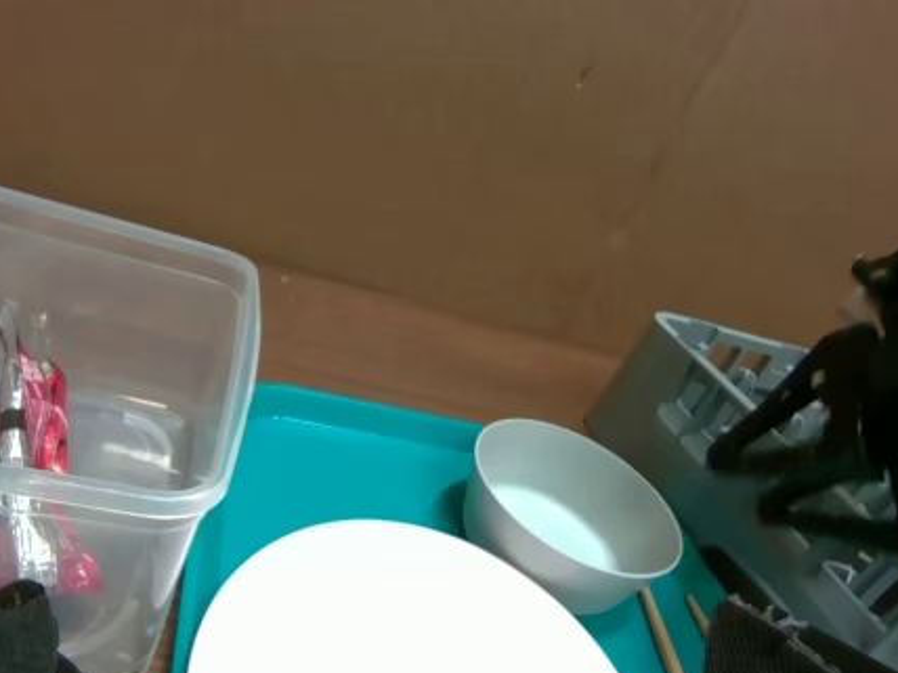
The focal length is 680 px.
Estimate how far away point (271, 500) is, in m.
0.350
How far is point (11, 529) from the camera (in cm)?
19.3
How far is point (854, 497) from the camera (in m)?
0.318
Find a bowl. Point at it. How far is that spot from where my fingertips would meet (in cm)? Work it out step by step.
Where the fingertips would meet: pixel (377, 620), depth: about 9.5 cm
Bowl: pixel (565, 512), depth: about 41.2 cm
Ahead = object depth - fingertip depth = 41.2 - 9.5 = 31.7 cm
Right of the fingertips: about 11.1 cm
Down from the fingertips: about 4.7 cm
Distance = sqrt(ahead^2 + right^2 + down^2) = sqrt(31.7^2 + 11.1^2 + 4.7^2) = 33.9 cm
